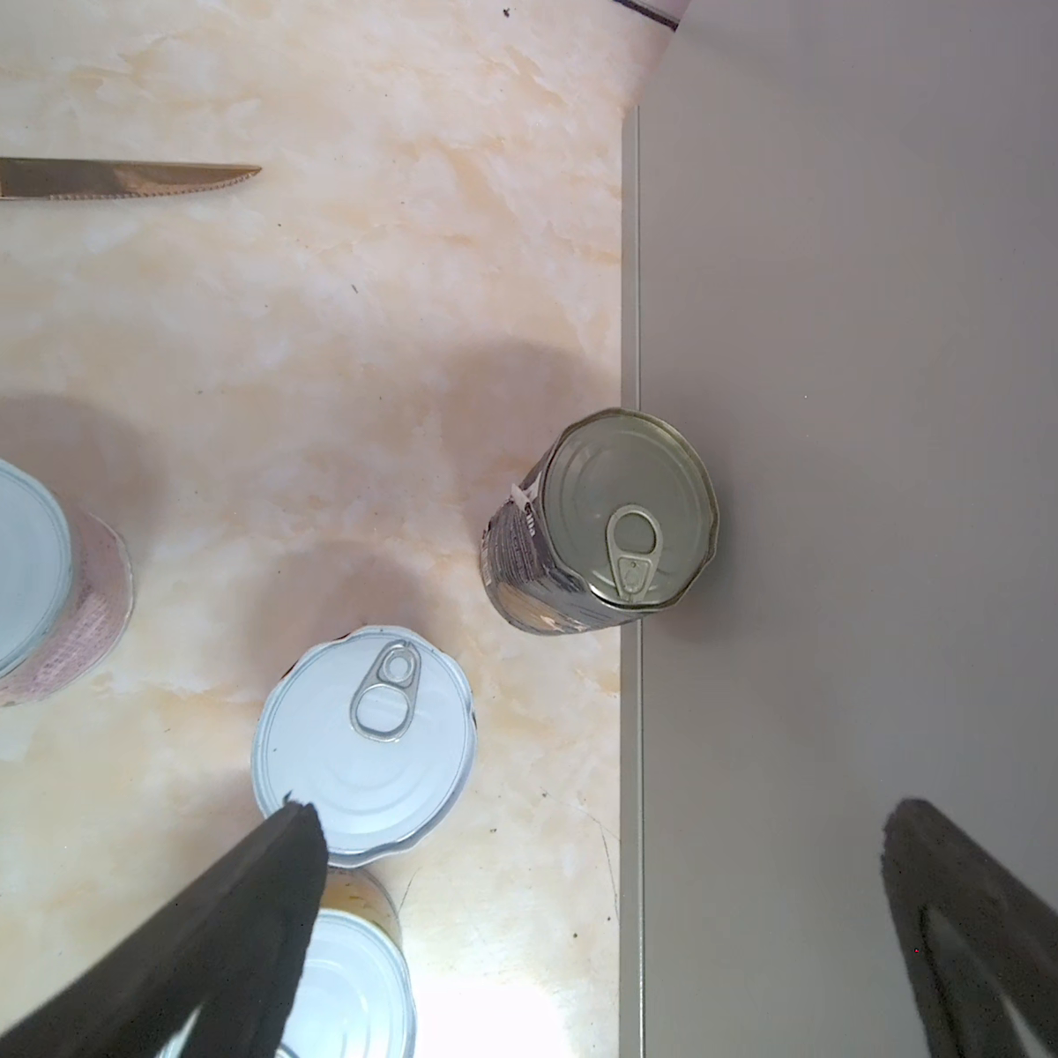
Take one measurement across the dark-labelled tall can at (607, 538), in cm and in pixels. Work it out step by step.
True size ≈ 7.1 cm
Opposite edges: (529, 471), (679, 600)
Size in the image = √((679 − 529)² + (600 − 471)²) = 198 px
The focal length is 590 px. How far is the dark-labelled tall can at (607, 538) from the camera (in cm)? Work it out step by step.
Distance from the camera = focal length × true size ÷ size in the image = 590 × 7.1 ÷ 198 = 21.2 cm
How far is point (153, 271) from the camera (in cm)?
27.5
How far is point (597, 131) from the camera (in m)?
0.41
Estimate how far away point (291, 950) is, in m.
0.09
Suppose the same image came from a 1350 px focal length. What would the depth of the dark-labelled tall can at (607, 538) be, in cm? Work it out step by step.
Distance from the camera = focal length × true size ÷ size in the image = 1350 × 7.1 ÷ 198 = 48.4 cm
